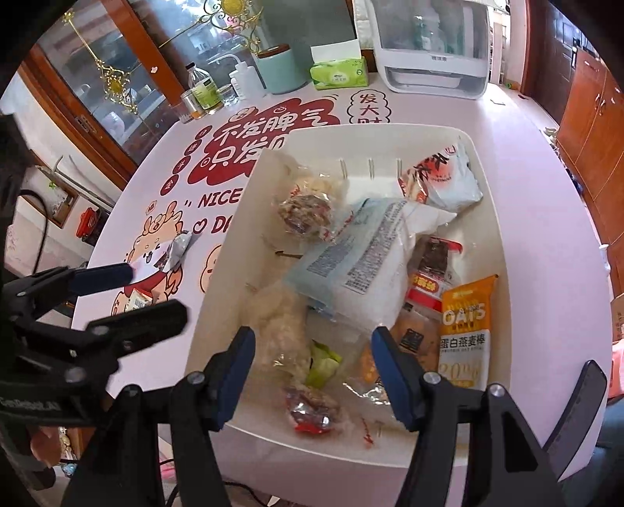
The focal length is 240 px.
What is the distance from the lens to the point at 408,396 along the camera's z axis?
0.07 metres

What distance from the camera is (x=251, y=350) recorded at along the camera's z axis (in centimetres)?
11.0

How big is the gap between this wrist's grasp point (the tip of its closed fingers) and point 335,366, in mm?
78

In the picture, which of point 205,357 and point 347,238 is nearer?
point 205,357

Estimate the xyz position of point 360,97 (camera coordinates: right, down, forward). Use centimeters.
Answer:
(10.5, -37.5, 41.8)

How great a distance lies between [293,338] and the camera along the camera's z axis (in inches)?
7.41

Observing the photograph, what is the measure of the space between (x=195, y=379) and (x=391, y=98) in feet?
1.82

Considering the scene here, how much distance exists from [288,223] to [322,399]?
172 mm

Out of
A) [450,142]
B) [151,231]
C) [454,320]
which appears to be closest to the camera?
[454,320]

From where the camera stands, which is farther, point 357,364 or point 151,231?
point 151,231

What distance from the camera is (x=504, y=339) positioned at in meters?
0.12

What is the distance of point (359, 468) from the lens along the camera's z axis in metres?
0.17

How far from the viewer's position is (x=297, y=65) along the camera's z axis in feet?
1.49

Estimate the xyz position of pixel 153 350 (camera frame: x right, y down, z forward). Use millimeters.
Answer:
(-240, 123, 285)

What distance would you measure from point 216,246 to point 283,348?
20.9 cm

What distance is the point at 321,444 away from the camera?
0.13 metres

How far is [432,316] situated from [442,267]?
0.05 metres

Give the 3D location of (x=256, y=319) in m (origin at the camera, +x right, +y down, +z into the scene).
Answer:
(-0.052, 0.047, 0.210)

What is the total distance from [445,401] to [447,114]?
488 millimetres

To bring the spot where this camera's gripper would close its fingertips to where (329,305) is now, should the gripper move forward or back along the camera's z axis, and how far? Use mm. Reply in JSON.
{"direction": "forward", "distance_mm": 66}

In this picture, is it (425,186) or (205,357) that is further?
(425,186)

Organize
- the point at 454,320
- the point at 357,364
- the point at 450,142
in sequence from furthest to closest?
the point at 450,142, the point at 357,364, the point at 454,320

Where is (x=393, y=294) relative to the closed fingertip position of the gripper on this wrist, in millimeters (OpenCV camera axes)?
(58, -17, 38)

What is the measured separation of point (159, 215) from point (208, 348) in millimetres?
369

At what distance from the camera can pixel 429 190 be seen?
0.695 feet

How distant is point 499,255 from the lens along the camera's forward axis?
144mm

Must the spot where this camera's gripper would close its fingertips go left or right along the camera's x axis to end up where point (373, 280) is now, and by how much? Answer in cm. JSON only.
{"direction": "right", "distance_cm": 4.4}
